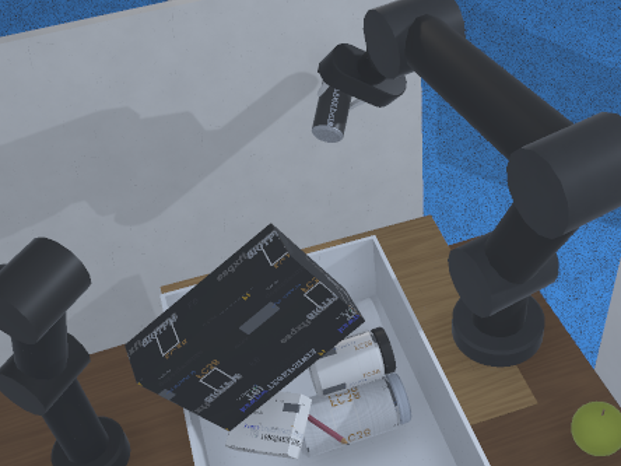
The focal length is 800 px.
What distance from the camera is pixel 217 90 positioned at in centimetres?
135.1

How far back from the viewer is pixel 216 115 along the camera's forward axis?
1.382m

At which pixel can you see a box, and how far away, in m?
[273, 427], 0.939 m

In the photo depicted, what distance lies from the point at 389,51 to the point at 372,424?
1.616 feet

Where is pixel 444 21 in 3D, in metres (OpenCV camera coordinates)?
(0.177, -0.279, 1.055)

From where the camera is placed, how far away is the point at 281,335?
2.921 feet

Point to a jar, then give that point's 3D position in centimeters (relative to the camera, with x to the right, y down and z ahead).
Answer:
[357,414], at (5.7, 22.1, 96.8)

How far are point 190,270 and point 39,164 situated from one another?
0.370 m

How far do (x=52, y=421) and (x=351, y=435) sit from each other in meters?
0.346

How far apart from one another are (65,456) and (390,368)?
0.417 metres

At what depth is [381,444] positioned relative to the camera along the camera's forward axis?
3.295ft

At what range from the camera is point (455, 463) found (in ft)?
3.187

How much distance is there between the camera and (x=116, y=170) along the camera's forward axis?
4.582ft

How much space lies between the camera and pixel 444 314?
1149 mm

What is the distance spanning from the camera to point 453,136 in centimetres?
277.6

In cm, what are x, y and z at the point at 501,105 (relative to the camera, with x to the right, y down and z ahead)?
(20.9, -14.0, 86.6)
